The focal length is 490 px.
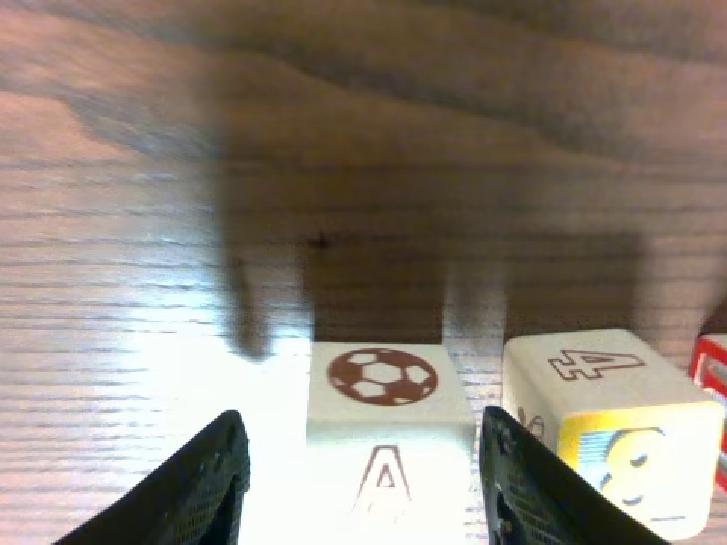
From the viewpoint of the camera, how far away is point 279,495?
0.405 ft

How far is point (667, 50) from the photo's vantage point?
0.313 feet

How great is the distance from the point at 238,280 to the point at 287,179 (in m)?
0.02

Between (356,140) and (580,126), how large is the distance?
4.5 centimetres

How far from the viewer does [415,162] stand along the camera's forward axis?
100 millimetres

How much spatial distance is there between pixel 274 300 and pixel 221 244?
16 mm

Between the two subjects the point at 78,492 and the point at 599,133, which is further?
the point at 78,492

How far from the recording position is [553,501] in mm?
64

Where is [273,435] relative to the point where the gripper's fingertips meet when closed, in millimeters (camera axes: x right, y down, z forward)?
(-20, 5, 23)

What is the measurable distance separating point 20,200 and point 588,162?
116mm

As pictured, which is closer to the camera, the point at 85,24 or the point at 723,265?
the point at 85,24

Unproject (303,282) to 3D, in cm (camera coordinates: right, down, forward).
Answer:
(-1.3, 0.2, 10.6)

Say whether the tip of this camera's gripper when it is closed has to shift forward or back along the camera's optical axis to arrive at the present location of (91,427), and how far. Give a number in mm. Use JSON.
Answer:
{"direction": "forward", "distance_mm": 20}

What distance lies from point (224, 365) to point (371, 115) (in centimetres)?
6.3

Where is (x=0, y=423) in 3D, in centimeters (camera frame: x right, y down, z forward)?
(-8.5, 3.5, 11.3)

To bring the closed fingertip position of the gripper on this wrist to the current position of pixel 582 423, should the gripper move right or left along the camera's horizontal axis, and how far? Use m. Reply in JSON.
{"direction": "right", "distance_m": 0.040}

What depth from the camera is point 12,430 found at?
0.11 meters

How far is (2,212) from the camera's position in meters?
0.10

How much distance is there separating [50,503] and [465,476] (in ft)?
0.34

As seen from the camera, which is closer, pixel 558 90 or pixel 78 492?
pixel 558 90

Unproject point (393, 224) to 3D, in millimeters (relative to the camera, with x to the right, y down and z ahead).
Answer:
(6, -10, 103)

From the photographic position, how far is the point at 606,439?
3.41 inches

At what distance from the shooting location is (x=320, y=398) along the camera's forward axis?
8.8cm

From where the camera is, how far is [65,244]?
0.10 m

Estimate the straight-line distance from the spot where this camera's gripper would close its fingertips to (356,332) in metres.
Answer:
0.03
